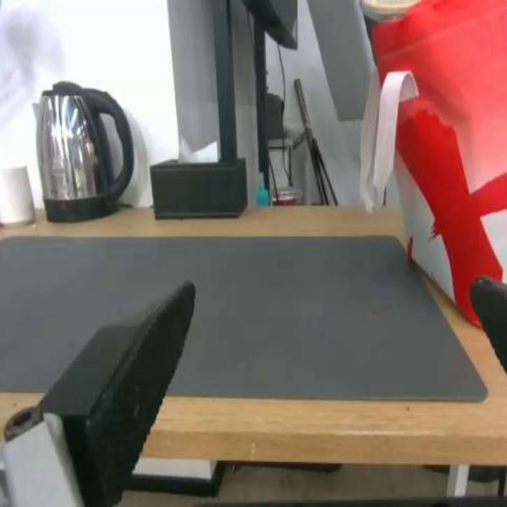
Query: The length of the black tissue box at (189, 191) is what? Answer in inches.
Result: 8.5 in.
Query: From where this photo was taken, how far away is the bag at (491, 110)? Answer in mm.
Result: 307 mm.
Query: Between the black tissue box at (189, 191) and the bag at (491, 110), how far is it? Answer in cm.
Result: 65.0 cm.
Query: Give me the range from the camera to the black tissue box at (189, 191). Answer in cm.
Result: 79.1 cm.
